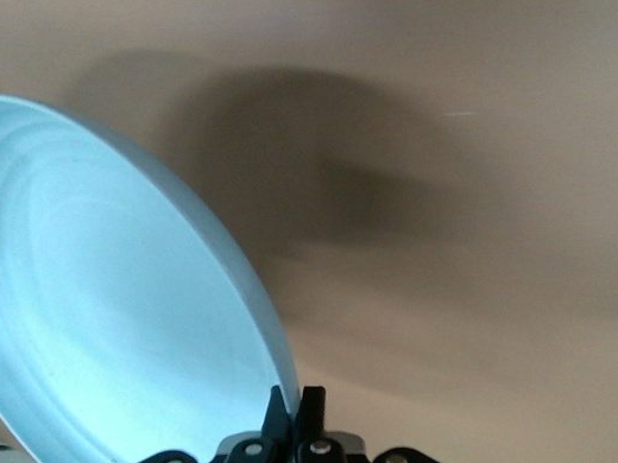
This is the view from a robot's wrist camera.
- blue plate (x, y): (100,311)
- more distant of the point at (340,304) / the point at (579,14): The point at (340,304)
- shallower of the point at (284,252) and the point at (267,36): The point at (267,36)
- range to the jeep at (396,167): Not visible
